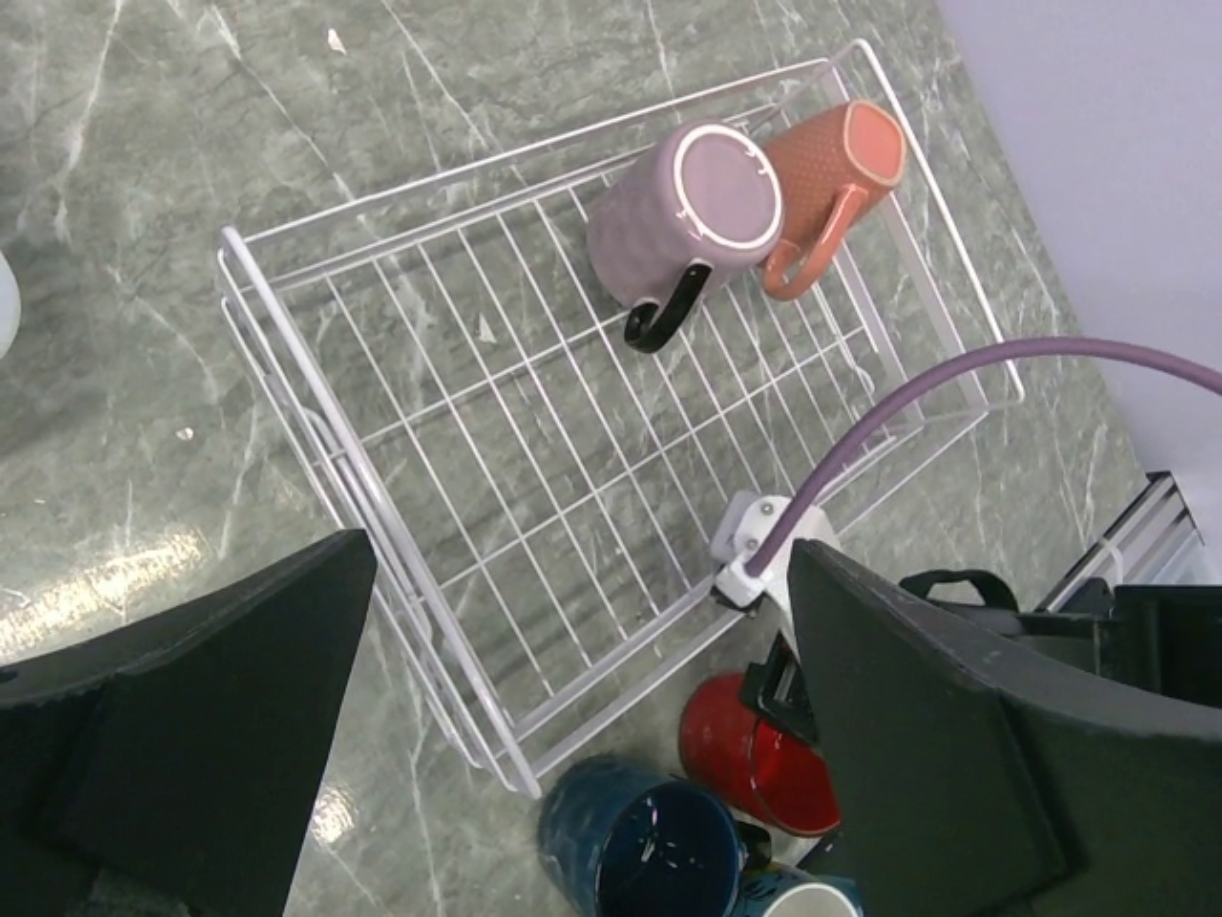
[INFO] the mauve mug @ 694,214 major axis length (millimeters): 118
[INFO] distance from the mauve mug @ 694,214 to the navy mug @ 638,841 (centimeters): 35.7
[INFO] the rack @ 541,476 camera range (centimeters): 46.8
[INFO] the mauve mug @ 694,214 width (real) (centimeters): 8.3
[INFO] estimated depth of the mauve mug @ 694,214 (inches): 15.2
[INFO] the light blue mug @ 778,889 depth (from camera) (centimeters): 39.0
